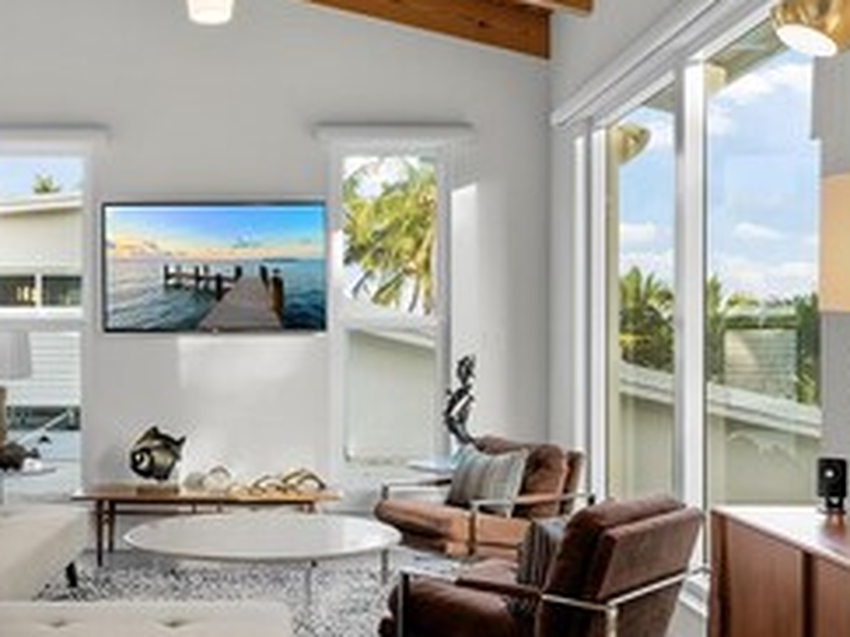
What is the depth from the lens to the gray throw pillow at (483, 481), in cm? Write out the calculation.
Edge pixels: (450, 481), (523, 477)
Actual span across the view ≈ 34.4 cm
Span in the image = √((523 − 450)² + (481 − 477)²) = 73 px
Focal length ≈ 1340 px
Depth = focal length × actual span / span in the image = 1340 × 34.4 / 73 = 631.5 cm
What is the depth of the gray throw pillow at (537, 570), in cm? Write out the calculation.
Edge pixels: (550, 518), (516, 617)
Actual span across the view ≈ 29.2 cm
Span in the image = √((550 − 516)² + (617 − 518)²) = 105 px
Depth = focal length × actual span / span in the image = 1340 × 29.2 / 105 = 372.6 cm
